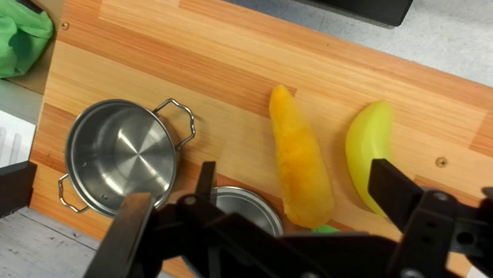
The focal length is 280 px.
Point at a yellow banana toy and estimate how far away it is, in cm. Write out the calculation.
Position in the image: (368, 132)
Edge pixels: (363, 201), (371, 103)
Span in pixels = √((371 - 363)² + (201 - 103)²) = 98 px
Real span ≈ 7.6 cm
Distance = focal length × real span / span in pixels = 280 × 7.6 / 98 = 21.7 cm
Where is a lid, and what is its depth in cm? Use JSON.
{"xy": [237, 200], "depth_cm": 24.7}
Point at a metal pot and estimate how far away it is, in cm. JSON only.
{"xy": [122, 149], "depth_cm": 26.5}
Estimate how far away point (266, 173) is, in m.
0.248
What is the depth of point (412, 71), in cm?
21.8
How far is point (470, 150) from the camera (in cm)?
21.8
